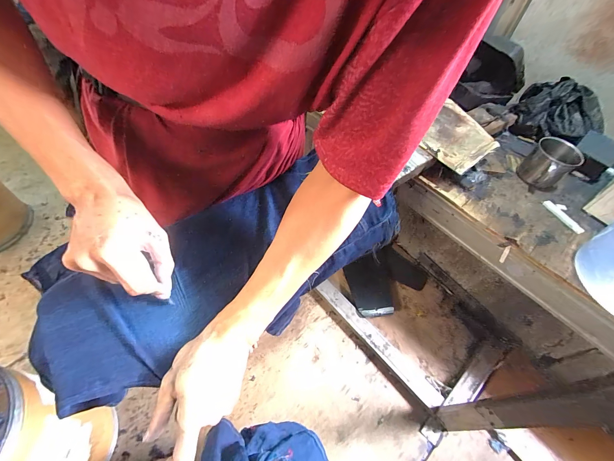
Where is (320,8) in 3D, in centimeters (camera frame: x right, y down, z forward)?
(0.9, -14.8, 18.8)

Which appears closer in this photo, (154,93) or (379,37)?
(379,37)

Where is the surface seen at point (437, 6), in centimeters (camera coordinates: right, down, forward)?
(8.5, -14.5, 18.2)

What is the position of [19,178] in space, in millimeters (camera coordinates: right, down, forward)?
(-1666, -298, 1627)

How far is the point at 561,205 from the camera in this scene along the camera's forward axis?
52.5 cm

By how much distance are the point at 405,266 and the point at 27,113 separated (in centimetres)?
137.7

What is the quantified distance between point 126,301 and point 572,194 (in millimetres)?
777

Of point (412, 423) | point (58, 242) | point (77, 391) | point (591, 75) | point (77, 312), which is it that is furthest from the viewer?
point (58, 242)

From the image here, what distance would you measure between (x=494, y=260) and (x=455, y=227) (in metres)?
0.09

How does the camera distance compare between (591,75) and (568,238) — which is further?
(591,75)

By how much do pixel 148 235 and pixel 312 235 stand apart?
0.18 metres

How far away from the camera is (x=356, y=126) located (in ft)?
0.85

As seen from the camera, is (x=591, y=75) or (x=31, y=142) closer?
(x=31, y=142)

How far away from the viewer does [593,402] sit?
88.5 cm

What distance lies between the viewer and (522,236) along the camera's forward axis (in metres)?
0.48

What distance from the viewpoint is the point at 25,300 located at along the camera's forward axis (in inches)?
47.35

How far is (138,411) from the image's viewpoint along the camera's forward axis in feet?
3.29

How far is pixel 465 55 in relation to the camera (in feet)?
0.65

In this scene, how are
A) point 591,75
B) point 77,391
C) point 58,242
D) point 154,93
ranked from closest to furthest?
point 154,93 → point 77,391 → point 591,75 → point 58,242

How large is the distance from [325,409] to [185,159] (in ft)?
3.36

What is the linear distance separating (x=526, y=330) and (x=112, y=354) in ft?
4.39

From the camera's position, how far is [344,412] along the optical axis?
103.4cm

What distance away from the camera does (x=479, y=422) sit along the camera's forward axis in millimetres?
820
